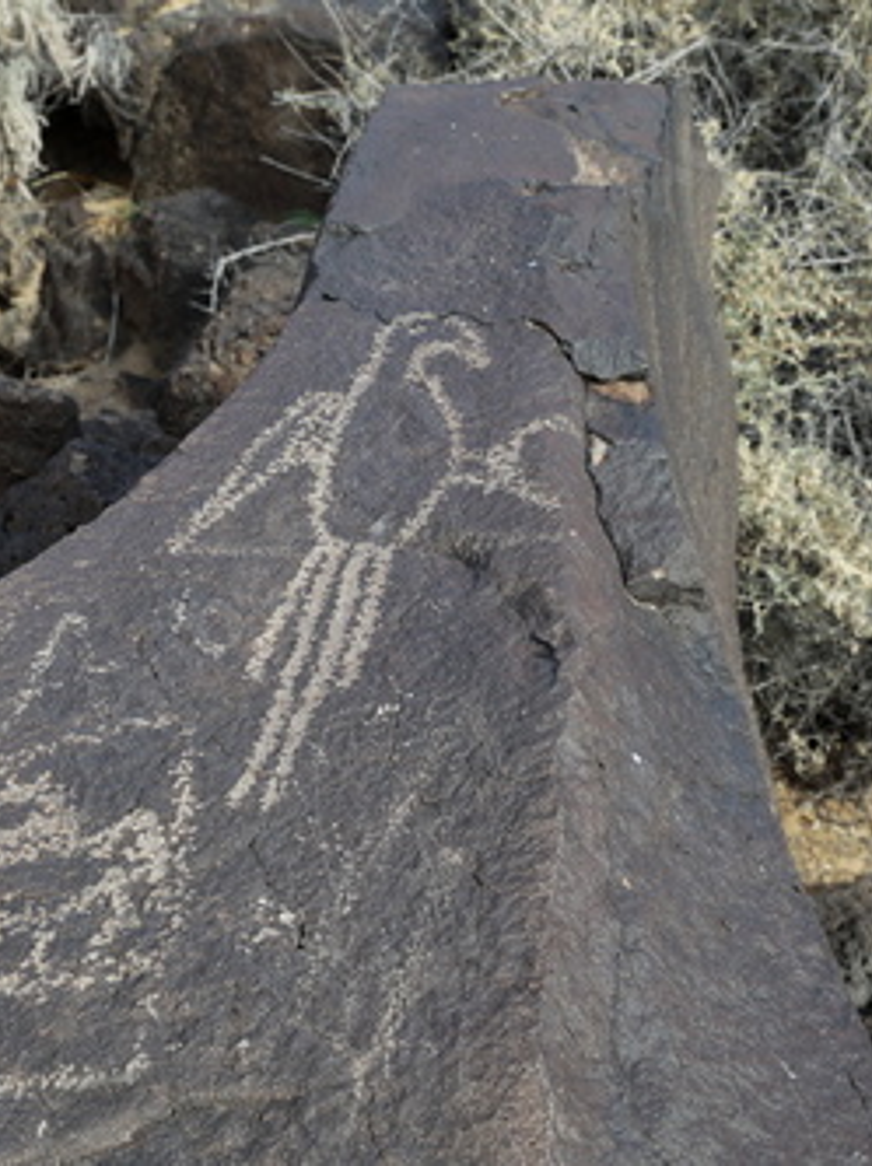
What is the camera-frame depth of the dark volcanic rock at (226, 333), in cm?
362.7
